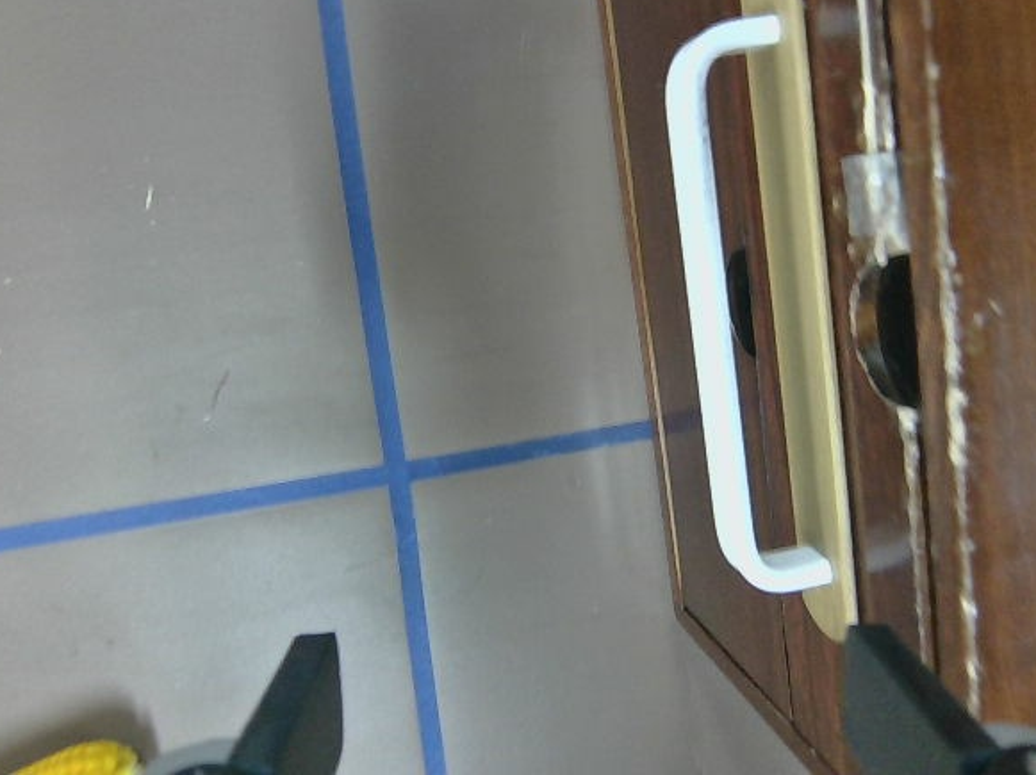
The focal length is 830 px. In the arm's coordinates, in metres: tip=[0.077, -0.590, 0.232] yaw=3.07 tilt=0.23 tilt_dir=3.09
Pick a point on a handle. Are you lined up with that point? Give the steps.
Handle: at (792, 569)
Going straight down, the gripper lands at: (441, 425)
Error right in the picture ≈ 0.084 m
Error up in the picture ≈ -0.019 m
Picture right, in the arm's axes = (cos(yaw), sin(yaw)) = (cos(3.07), sin(3.07)) = (-0.997, 0.072)
Picture up, in the arm's axes = (-sin(yaw), cos(yaw)) = (-0.072, -0.997)
Move = error right × picture right + error up × picture up = 0.084 × (-0.997, 0.072) + (-0.019) × (-0.072, -0.997) = (-0.082, 0.025) m
New position = tip + move = (0.077, -0.590) + (-0.082, 0.025) = (-0.005, -0.565) m
Length of the move = √((-0.082)² + 0.025²) = 0.086 m
Lined up (within 0.02 m)? 0.086 ≥ 0.02, so no
